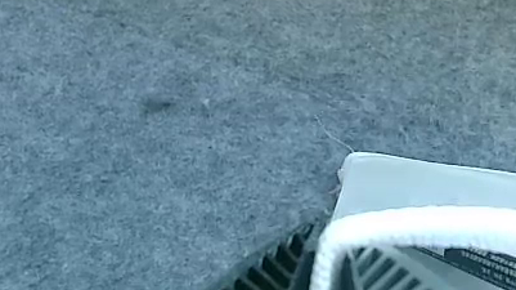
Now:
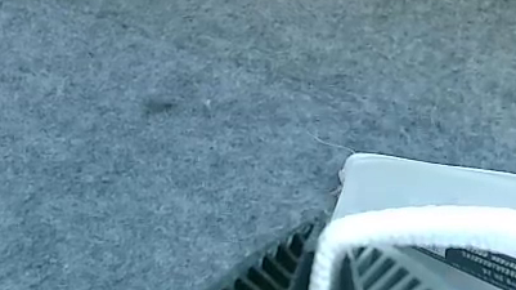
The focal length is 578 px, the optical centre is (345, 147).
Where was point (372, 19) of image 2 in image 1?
[370, 18]
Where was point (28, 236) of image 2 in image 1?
[27, 236]
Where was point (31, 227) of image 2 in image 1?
[30, 227]
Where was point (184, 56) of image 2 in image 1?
[182, 54]
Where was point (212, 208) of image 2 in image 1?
[211, 207]
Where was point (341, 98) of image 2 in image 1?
[340, 97]
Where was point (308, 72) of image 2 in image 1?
[306, 71]
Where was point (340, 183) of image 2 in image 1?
[339, 182]
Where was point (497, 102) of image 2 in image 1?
[495, 101]
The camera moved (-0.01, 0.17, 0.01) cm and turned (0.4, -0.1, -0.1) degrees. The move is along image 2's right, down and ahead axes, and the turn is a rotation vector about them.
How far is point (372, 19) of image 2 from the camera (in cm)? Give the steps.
Same point in image 1: (370, 18)
Lens distortion: small
With the camera's turn undone = (370, 18) rotated by (-0.4, 0.1, 0.1) degrees = (371, 22)
Parallax in y = 22 - 19 = 3 px, too small to triangulate
Depth by eye: about 33.9 cm
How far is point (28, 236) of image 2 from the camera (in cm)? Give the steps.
Same point in image 1: (27, 236)
Lens distortion: small
With the camera's turn undone = (27, 236) rotated by (-0.4, 0.1, 0.1) degrees = (28, 239)
Parallax in y = 239 - 236 = 3 px, too small to triangulate
Depth by eye: about 30.5 cm
